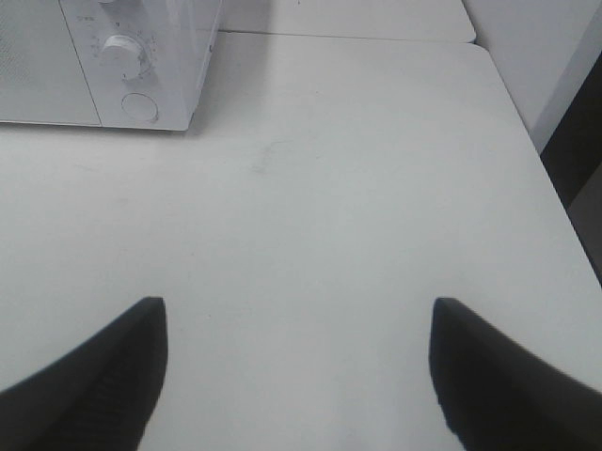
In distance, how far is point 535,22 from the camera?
576mm

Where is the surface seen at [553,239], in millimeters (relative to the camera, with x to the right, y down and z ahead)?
(244, 30, 458)

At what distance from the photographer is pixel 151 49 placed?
0.439 metres

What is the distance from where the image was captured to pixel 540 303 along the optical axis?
0.407 meters

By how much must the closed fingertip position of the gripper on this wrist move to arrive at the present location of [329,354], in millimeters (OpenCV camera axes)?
(22, 83, 245)

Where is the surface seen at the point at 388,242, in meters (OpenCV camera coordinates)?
(0.083, 0.033, 0.444)

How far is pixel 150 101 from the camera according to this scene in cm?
48.5

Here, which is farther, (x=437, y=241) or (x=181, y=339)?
(x=437, y=241)

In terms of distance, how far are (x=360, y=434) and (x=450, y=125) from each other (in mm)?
382

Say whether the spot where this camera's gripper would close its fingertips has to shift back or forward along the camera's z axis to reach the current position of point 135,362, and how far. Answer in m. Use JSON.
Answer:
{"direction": "back", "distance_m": 0.027}

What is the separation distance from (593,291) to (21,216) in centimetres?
52.5

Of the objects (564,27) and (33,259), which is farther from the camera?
(564,27)

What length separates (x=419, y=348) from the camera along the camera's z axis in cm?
37.3

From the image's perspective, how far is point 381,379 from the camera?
35.4 centimetres

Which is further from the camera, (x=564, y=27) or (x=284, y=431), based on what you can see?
(x=564, y=27)

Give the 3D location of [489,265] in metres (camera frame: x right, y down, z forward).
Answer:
(0.172, 0.053, 0.432)

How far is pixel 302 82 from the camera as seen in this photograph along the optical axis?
620mm

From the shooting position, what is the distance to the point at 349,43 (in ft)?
2.273

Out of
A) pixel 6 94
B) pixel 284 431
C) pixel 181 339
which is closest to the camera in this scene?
pixel 284 431

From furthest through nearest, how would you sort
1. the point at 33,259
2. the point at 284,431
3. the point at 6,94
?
the point at 6,94, the point at 33,259, the point at 284,431

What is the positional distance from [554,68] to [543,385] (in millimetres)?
553

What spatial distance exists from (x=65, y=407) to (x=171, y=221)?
39.1 cm

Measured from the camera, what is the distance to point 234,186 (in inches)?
19.06

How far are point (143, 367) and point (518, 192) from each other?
48.3cm

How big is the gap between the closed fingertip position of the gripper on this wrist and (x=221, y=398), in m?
0.251

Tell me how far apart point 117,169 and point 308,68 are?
0.962ft

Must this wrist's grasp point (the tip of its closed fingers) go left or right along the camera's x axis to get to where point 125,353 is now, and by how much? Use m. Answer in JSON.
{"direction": "left", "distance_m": 0.033}
